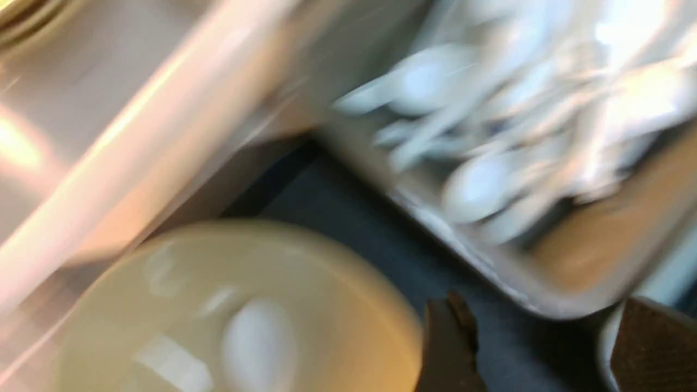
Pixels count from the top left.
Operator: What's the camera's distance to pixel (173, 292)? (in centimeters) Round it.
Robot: 32 centimeters.
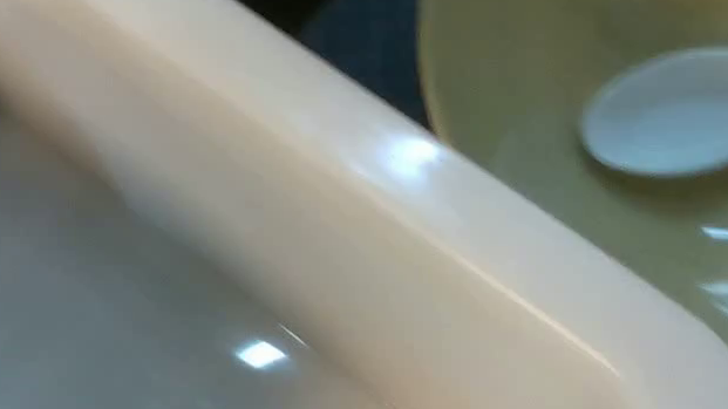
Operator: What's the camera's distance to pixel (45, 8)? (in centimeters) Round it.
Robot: 26 centimeters.
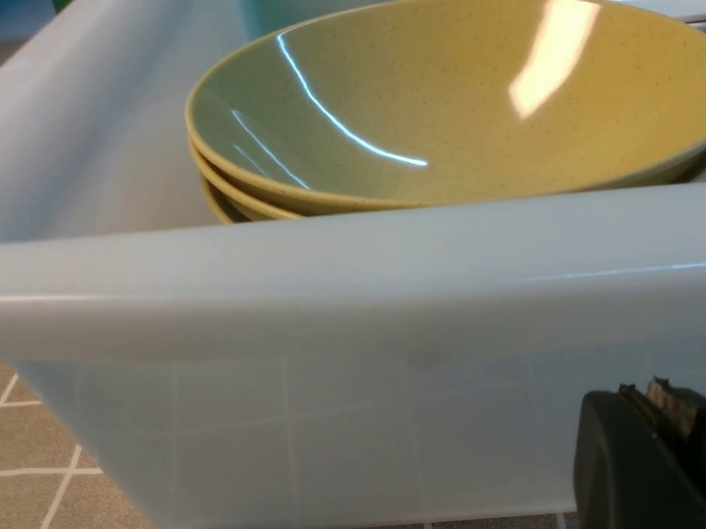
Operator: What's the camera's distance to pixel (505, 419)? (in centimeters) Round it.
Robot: 19 centimeters.
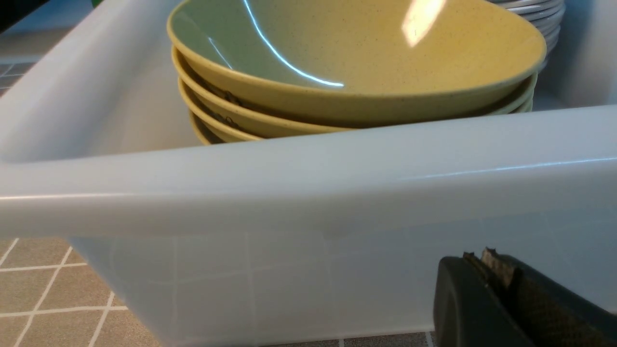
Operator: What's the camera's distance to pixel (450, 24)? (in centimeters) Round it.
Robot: 33 centimeters.
